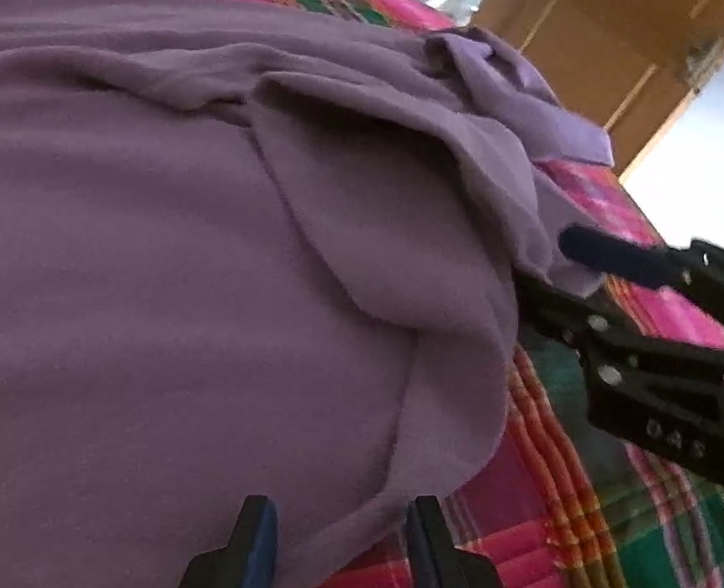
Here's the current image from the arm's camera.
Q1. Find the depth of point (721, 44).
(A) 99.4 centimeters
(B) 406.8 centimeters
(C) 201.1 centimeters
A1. A

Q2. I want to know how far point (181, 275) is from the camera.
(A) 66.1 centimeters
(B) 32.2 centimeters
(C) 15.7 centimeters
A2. C

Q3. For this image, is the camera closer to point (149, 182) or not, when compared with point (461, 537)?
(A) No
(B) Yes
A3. A

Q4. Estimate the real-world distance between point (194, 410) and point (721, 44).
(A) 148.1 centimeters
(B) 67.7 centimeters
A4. A

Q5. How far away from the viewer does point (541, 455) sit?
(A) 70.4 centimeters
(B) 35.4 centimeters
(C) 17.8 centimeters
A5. C

